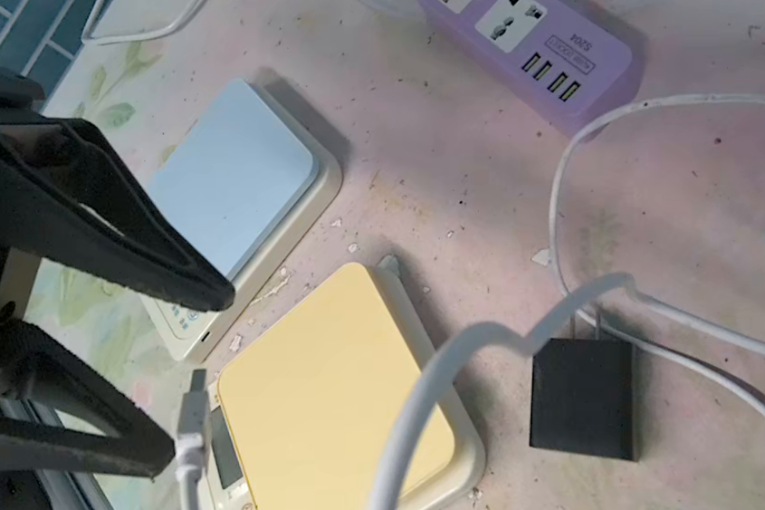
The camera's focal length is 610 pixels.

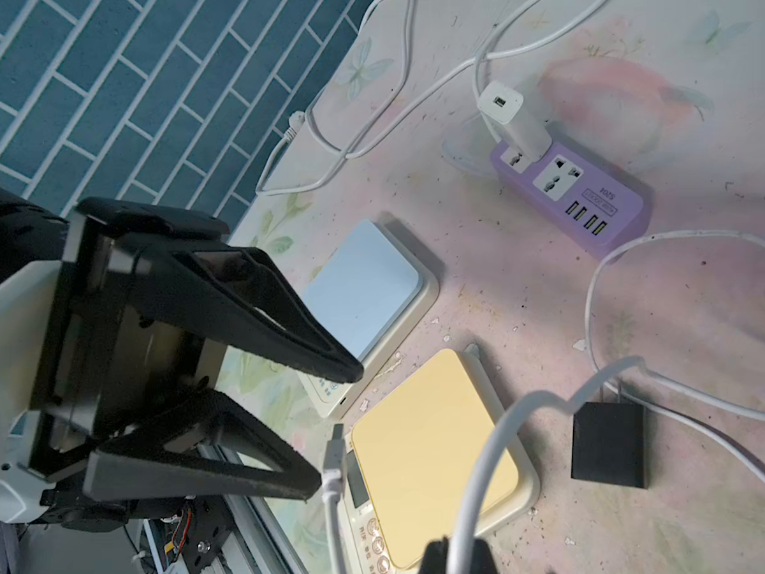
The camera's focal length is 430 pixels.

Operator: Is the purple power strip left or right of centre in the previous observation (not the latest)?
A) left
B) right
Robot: B)
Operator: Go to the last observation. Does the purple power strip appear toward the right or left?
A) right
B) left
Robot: A)
